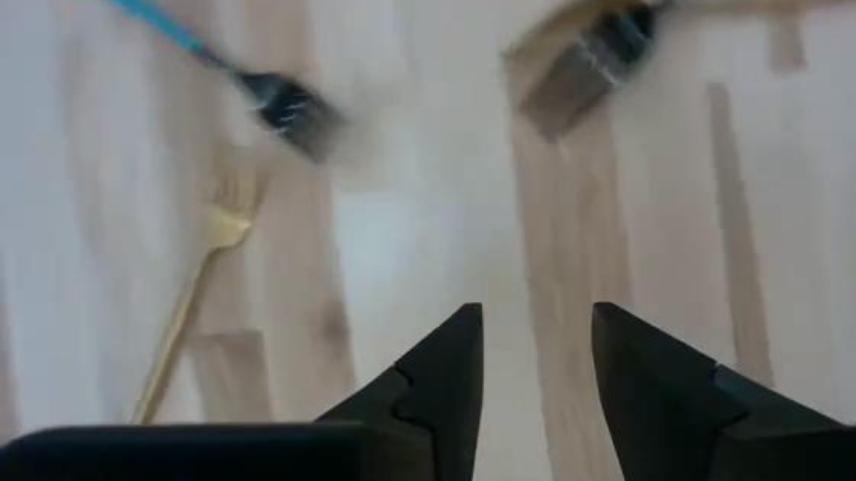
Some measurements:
**Question:** If you read the photo like a line of Hebrew text, does the slim gold handle located at <157, 379> come before or after the middle?
**Answer:** after

**Question:** If the image were mistakenly rotated 180 degrees, which side of centre would the gold fork located at <232, 206> land on, right or left?
**Answer:** right

**Question:** Suppose a grasp at the current spot misses the gold fork located at <232, 206>. Seen from the camera, which side of the empty grasp is the gold fork located at <232, 206> on, right or left?
**Answer:** left

**Question:** Should the camera swing right or left to carry the slim gold handle located at <157, 379> away from the centre of the view?
**Answer:** right

